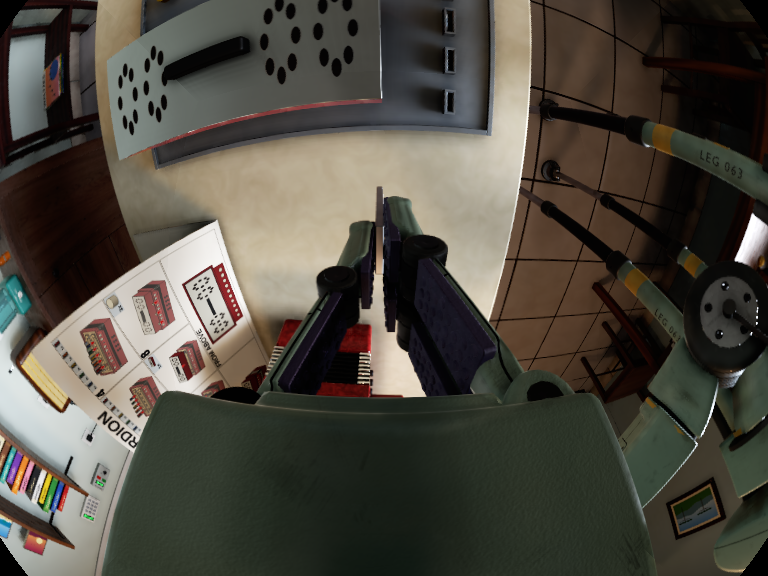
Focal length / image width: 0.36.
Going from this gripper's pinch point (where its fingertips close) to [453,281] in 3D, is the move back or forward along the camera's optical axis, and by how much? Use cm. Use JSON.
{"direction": "back", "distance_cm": 5.7}

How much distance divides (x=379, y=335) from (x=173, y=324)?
313mm

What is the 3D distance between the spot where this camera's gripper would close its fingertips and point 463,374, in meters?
0.081

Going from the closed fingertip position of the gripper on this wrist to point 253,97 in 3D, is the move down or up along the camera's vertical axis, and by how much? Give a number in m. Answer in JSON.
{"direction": "up", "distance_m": 0.134}

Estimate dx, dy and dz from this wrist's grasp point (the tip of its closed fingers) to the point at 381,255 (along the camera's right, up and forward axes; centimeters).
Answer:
(0.1, -0.2, -0.1)

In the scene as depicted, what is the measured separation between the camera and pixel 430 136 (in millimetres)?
267

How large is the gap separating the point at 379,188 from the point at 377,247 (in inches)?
2.43

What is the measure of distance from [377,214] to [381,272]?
0.028m

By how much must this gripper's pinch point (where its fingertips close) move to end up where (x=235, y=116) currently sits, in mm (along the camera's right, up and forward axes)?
(-120, 123, 44)

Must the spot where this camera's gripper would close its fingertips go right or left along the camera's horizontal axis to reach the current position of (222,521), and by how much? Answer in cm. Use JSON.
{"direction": "left", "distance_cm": 1.8}

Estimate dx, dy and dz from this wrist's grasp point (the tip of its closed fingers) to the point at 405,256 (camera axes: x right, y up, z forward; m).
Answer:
(0.009, -0.007, -0.043)

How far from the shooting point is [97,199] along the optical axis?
70.2 centimetres

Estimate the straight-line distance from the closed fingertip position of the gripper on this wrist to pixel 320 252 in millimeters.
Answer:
239

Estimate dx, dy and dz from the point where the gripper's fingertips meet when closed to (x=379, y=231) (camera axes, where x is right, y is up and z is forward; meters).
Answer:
(0.000, 0.008, -0.008)

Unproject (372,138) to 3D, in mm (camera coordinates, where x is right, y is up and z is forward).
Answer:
(-12, 162, 269)

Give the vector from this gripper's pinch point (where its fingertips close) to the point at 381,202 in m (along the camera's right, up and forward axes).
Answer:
(0.001, 0.030, 0.016)

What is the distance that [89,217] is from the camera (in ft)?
2.202

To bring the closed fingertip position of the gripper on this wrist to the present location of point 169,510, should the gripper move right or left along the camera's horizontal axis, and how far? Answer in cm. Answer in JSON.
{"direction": "left", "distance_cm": 2.7}

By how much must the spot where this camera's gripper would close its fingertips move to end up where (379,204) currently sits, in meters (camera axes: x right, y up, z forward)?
(0.000, 0.028, 0.014)

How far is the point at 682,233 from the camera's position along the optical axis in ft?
3.549
